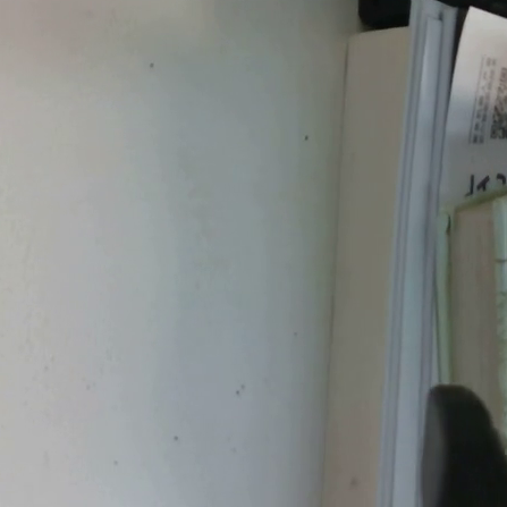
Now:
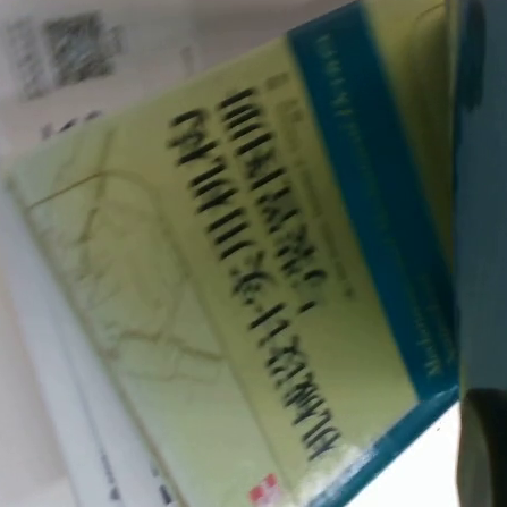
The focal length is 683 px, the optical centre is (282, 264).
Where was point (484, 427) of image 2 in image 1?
on the gripper
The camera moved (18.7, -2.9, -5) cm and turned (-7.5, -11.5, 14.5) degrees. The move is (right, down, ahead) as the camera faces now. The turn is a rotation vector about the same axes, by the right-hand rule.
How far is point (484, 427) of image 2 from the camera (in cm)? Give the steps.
In image 1: it moves with the camera, so can't triangulate
Estimated depth ~ 9.8 cm
